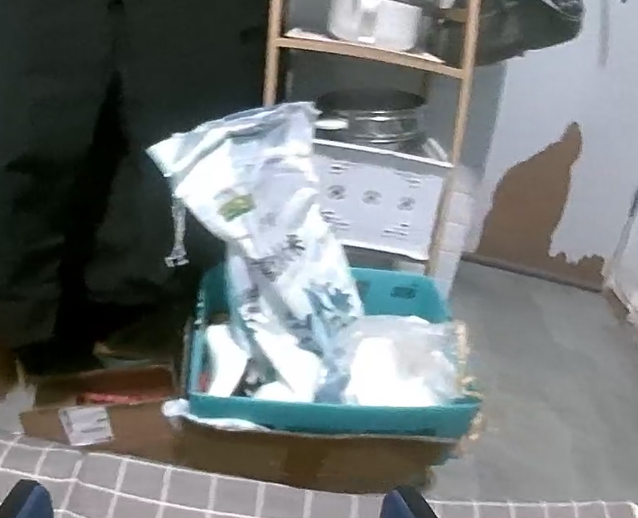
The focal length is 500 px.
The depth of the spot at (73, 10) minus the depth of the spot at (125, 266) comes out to -18 centimetres.
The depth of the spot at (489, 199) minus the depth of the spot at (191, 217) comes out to 105 centimetres.
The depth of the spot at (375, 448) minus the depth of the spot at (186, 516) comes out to 21 centimetres.
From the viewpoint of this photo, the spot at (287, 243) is 64 centimetres away.
